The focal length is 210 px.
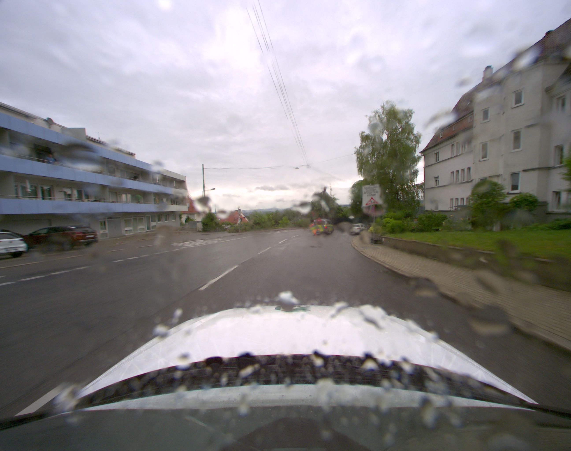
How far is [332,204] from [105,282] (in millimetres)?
47420

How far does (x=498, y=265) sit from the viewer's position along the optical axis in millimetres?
5231

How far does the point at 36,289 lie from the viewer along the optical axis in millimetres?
5307

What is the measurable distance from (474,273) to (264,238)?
1802cm

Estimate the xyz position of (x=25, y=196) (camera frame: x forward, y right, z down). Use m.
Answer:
(16.48, -20.38, -2.11)

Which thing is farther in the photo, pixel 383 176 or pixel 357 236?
pixel 383 176

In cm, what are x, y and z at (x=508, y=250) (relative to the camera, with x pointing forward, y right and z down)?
(521, 534, 62)

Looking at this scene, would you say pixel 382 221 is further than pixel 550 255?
Yes

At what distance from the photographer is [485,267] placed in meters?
5.56

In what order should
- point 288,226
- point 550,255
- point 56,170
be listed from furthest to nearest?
point 288,226, point 56,170, point 550,255

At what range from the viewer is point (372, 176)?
2939 cm

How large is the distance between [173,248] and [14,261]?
6537 mm

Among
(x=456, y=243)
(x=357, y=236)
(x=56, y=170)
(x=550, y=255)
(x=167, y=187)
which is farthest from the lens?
(x=167, y=187)

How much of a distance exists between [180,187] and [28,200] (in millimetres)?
24029

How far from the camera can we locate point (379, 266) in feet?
25.1

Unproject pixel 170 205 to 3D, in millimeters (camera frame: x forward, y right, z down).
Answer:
(34168, -18978, -2948)

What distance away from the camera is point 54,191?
18.2 m

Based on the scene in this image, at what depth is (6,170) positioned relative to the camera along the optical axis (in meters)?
13.8

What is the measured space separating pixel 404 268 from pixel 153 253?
12060 millimetres

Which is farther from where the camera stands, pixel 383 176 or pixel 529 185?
pixel 383 176

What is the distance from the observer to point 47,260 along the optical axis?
31.8 ft

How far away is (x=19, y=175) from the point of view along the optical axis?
15101mm

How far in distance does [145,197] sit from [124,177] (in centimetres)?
386
